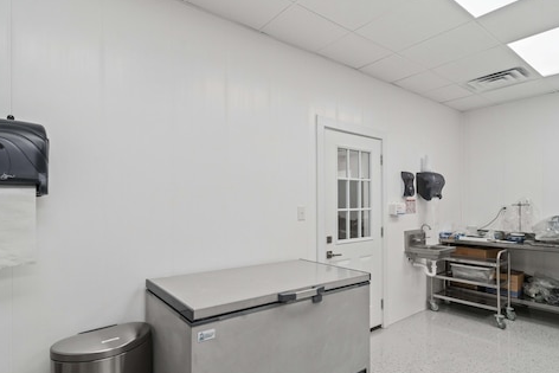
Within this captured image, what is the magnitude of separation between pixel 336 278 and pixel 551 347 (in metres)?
2.78

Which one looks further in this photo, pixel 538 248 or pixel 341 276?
pixel 538 248

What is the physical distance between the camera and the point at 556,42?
2.98 metres

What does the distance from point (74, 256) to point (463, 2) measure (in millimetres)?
3138

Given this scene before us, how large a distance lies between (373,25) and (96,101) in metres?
2.19

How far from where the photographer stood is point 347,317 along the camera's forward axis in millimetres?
1994

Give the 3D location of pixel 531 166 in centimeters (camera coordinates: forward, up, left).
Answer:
(437, 25, -339)

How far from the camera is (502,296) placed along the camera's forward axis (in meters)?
3.96

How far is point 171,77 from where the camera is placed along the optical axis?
2.10 metres

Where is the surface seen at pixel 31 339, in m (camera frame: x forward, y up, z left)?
(1.47, -0.82, 1.34)

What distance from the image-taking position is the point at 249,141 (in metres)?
2.48

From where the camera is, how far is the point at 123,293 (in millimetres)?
1776

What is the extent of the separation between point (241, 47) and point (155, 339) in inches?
87.0

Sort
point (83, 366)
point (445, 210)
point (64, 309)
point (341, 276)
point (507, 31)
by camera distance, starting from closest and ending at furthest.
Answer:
1. point (83, 366)
2. point (64, 309)
3. point (341, 276)
4. point (507, 31)
5. point (445, 210)

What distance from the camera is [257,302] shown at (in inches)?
60.8

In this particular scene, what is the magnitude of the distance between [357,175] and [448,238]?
200cm

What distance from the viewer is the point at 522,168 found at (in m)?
4.44

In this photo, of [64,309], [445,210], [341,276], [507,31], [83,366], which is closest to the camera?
[83,366]

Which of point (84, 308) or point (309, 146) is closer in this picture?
point (84, 308)

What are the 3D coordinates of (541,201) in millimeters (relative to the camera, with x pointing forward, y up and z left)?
(4240, -229, -3452)

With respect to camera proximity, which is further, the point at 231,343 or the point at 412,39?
the point at 412,39

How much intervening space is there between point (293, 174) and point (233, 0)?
1398mm

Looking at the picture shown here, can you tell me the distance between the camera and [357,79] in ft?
11.3
